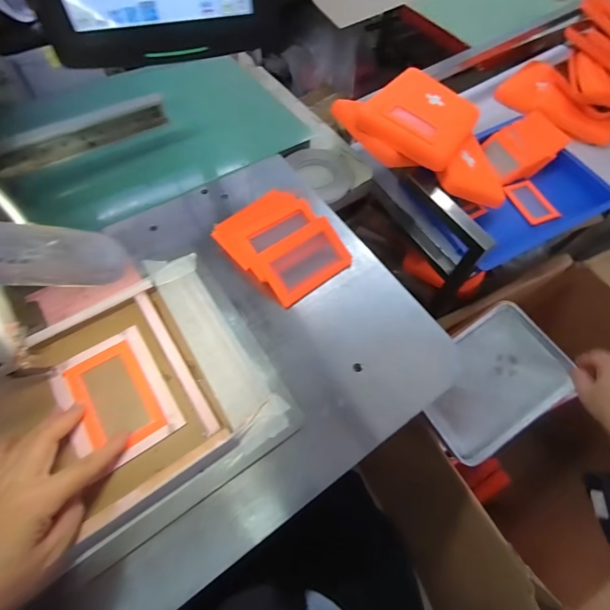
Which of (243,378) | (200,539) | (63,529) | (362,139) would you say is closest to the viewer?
(63,529)

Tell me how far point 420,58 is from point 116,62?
187.9 centimetres

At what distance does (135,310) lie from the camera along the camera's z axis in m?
0.369

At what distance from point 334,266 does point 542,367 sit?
0.446 m

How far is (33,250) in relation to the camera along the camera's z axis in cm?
16.6

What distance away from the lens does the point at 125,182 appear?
1.738 feet

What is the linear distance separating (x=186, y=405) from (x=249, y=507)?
0.109 metres

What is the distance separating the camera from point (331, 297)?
0.401 metres

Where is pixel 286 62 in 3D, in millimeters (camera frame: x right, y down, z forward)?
(-60, -771, 1070)

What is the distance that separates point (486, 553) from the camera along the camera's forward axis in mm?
516

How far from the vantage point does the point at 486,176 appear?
0.623 m

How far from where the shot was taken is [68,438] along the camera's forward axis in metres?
0.311

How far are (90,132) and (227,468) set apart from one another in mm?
470

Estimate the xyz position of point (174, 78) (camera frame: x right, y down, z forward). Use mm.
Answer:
(-212, -367, 546)

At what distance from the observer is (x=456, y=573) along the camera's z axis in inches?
21.46

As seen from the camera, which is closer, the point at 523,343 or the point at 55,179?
the point at 55,179

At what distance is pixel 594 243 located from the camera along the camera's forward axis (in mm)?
1418

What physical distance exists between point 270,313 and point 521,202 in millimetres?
597

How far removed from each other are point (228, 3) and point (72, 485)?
431 mm

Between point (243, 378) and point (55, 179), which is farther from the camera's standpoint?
point (55, 179)

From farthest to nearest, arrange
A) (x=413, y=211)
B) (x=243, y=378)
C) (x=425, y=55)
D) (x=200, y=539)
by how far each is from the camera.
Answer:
(x=425, y=55) > (x=413, y=211) > (x=243, y=378) > (x=200, y=539)

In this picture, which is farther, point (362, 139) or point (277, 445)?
point (362, 139)

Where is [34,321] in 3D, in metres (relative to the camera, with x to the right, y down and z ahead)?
(-0.281, 0.017, 0.350)
